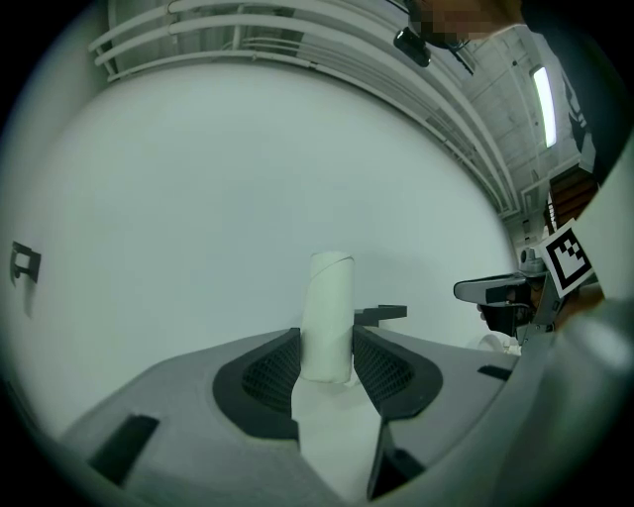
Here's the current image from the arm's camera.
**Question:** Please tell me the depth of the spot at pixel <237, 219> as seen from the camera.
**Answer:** About 27.6cm.

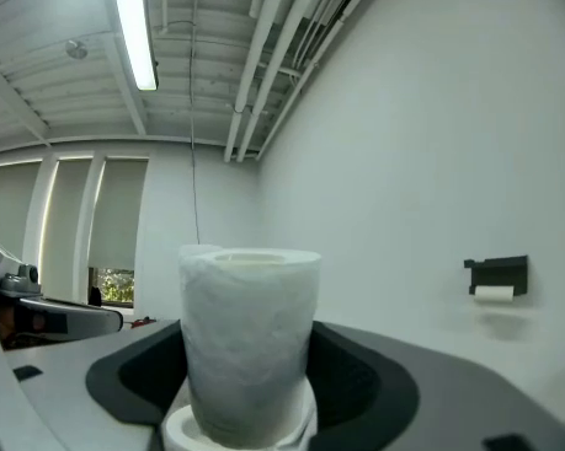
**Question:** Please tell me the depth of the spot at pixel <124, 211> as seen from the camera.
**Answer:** About 173.1cm.

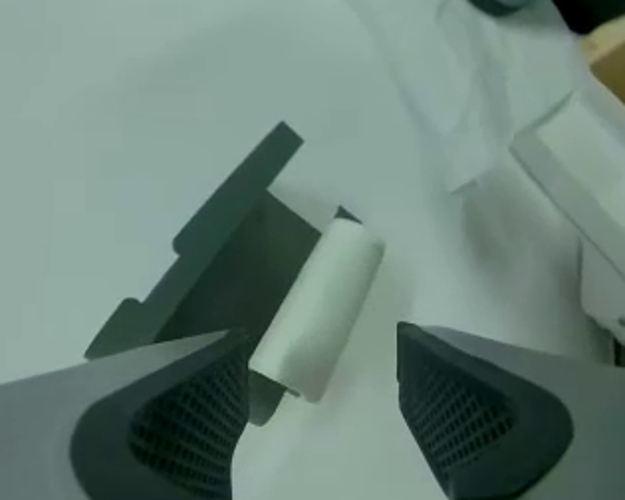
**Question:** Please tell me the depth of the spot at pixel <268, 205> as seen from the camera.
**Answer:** About 25.8cm.

